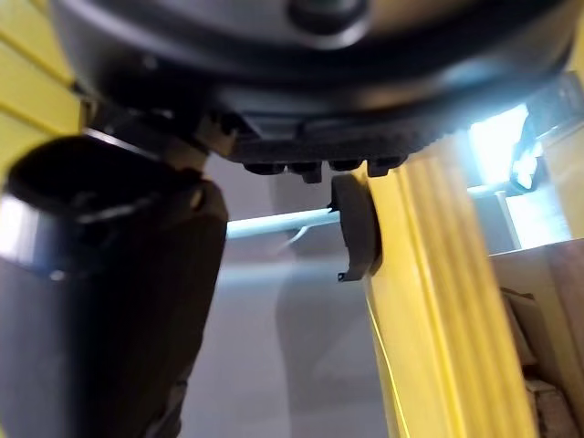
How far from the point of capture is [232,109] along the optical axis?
0.190 ft

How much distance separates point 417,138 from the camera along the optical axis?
68 mm

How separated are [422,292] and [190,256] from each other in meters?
0.167

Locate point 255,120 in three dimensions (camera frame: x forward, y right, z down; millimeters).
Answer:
(63, -10, -24)

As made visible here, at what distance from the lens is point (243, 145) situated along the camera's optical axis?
0.259ft

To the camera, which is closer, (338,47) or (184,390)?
(338,47)

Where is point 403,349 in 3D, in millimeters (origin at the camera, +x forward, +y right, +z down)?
(255, 98, 116)

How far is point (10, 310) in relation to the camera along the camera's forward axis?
0.137ft

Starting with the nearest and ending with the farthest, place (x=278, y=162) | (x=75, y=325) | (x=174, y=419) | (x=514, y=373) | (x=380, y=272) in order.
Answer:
(x=75, y=325) < (x=174, y=419) < (x=278, y=162) < (x=514, y=373) < (x=380, y=272)

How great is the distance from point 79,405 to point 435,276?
184mm

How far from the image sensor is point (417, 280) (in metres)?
0.190

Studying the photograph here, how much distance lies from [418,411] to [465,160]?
209 millimetres

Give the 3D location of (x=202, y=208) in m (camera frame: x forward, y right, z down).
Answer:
(0.063, -0.022, -0.004)

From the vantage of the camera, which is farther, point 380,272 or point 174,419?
point 380,272

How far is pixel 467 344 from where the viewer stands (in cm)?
17.0

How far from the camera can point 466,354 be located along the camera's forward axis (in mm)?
169

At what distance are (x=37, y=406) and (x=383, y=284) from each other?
0.296 meters

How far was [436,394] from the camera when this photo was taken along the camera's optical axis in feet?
0.608

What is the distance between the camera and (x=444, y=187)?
0.603 ft

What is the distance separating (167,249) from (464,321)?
0.599ft

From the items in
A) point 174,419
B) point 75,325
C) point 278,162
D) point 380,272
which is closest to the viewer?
point 75,325
